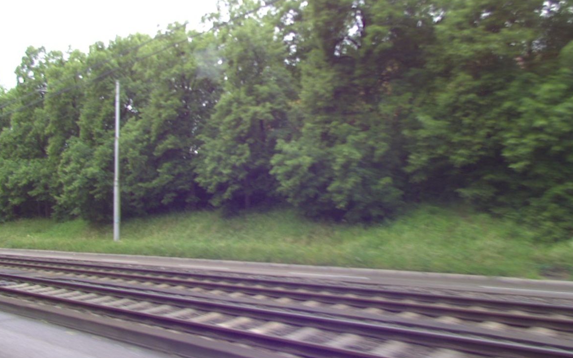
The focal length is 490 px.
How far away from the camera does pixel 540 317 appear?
8.57m

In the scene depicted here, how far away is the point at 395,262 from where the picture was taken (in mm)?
19054

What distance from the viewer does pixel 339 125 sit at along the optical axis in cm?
2354

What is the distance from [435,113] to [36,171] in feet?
115

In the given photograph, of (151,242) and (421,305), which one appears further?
(151,242)

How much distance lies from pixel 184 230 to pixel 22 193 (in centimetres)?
2133

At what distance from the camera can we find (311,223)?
25.1 metres

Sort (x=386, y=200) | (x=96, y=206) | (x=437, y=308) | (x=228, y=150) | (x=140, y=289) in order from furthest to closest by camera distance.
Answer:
(x=96, y=206)
(x=228, y=150)
(x=386, y=200)
(x=140, y=289)
(x=437, y=308)

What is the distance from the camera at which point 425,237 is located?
20.6 metres

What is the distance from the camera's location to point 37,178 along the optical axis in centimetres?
4180

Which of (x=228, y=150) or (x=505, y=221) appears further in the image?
(x=228, y=150)

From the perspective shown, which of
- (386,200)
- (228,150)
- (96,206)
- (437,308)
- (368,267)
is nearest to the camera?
(437,308)

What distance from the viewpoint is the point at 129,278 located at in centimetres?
1326

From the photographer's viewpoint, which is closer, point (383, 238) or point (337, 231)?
point (383, 238)

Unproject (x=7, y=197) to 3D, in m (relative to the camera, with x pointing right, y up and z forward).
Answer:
(-26.18, -1.66, 44.01)

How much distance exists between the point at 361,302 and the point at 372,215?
48.1ft

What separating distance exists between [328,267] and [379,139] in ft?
22.0

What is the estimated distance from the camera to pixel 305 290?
37.7ft

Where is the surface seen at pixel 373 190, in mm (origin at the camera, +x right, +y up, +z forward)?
(3948, -557, 22976)

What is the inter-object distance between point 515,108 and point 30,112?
4447 cm

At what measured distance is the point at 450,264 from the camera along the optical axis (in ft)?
58.7

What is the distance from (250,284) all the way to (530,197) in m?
12.7

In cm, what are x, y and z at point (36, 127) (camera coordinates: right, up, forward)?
(-2308, 463, 4403)
